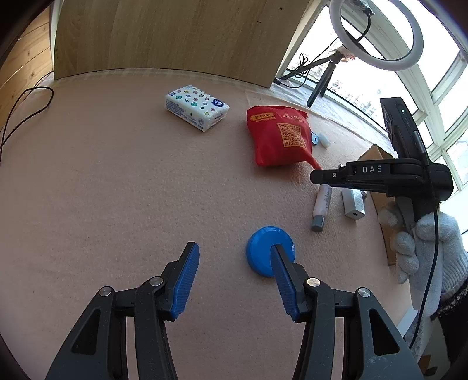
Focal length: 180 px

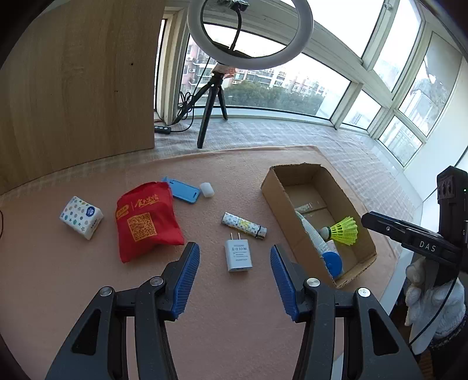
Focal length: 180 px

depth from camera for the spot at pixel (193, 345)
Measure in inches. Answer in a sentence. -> It's about 7.1 inches away.
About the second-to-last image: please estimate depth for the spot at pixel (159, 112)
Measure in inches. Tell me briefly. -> 8.5 inches, roughly.
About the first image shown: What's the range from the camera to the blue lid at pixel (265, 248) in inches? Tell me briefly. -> Looks like 6.3 inches.
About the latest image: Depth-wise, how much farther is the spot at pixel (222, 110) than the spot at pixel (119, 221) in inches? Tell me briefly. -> Estimated 10.9 inches.
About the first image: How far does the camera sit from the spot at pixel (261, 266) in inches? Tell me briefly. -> About 6.0 inches.
